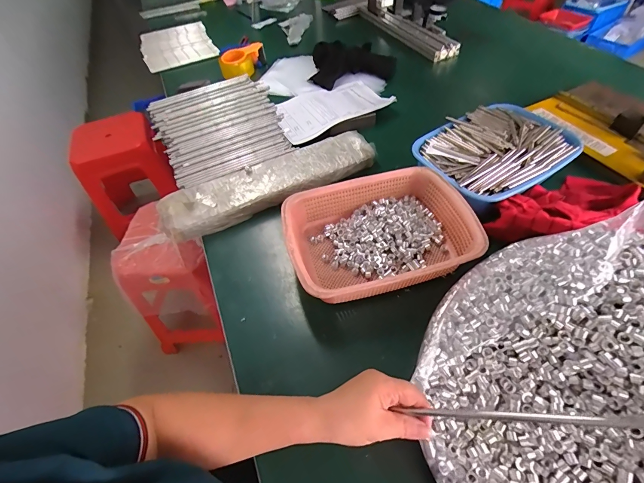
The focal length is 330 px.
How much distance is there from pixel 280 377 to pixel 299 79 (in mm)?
1023

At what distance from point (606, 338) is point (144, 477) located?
456 millimetres

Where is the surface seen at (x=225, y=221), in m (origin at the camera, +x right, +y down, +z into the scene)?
(-0.183, -0.038, 0.619)

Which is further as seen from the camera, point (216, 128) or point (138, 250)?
point (138, 250)

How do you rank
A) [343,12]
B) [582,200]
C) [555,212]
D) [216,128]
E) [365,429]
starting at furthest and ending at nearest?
1. [343,12]
2. [216,128]
3. [582,200]
4. [555,212]
5. [365,429]

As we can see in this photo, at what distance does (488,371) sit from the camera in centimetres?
38.6

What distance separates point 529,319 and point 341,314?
0.250 meters

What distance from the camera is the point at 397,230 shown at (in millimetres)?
569

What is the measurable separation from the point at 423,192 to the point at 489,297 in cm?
25.3

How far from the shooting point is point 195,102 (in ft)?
2.481

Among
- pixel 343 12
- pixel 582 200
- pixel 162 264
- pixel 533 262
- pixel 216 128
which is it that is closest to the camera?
pixel 533 262

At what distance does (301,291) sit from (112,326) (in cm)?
108.9

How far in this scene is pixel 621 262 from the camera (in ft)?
1.298

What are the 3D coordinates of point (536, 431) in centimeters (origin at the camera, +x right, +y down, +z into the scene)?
(23.0, 20.3, 35.1)

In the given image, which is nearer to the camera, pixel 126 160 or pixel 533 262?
pixel 533 262

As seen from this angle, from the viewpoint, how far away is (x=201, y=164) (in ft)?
2.235

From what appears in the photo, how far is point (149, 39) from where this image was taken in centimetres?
119.3

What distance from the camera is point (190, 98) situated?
0.746 m

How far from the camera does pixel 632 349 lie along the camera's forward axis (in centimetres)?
33.7

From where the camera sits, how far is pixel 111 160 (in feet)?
3.934

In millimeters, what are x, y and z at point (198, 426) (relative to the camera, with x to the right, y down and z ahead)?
(-129, 192, 341)

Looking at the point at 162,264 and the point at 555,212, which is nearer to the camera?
the point at 555,212

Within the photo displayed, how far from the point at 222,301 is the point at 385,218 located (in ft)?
1.021
